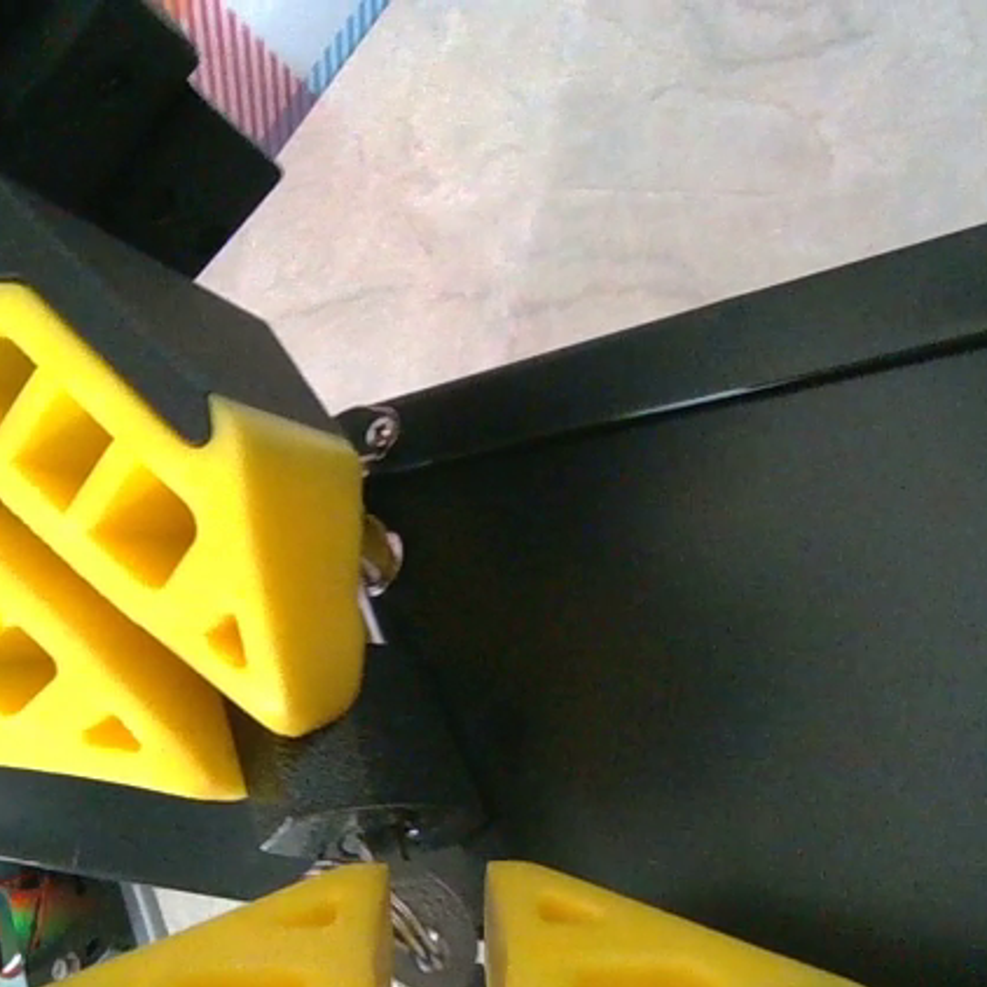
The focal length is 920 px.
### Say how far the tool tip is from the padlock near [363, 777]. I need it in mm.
Approx. 18 millimetres

